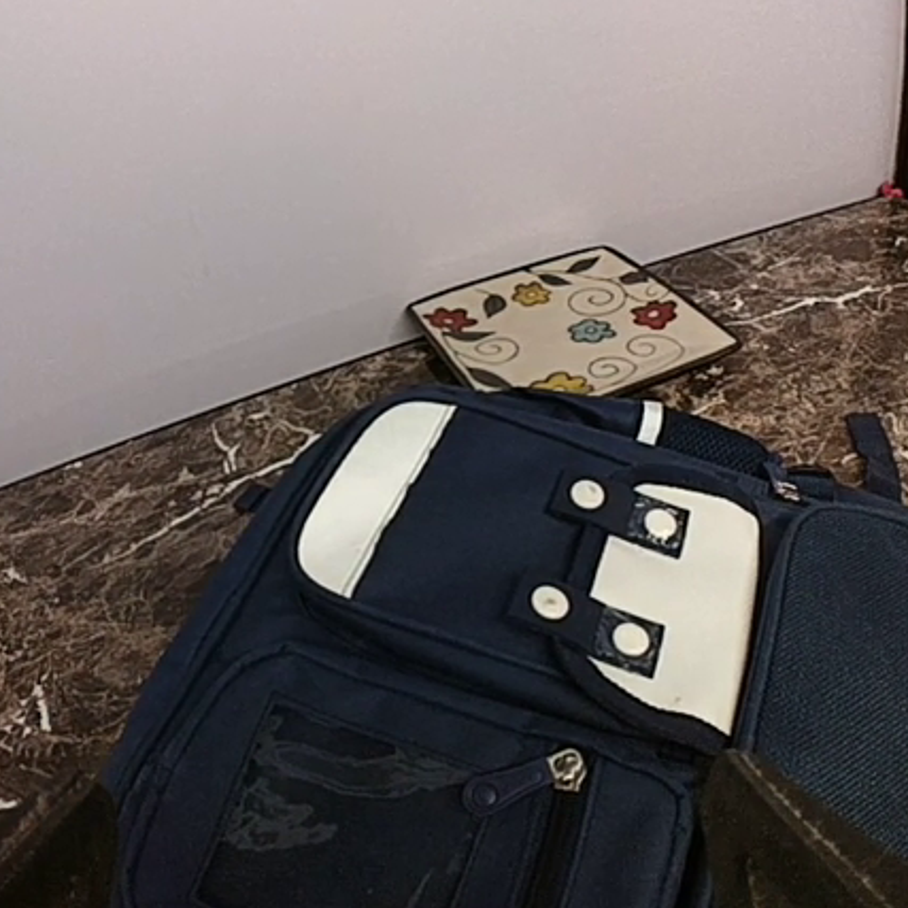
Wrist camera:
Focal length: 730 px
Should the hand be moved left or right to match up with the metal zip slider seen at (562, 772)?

Right

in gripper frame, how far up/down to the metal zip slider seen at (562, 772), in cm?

Down 10.2 cm

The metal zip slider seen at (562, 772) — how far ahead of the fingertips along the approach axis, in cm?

8.7 cm

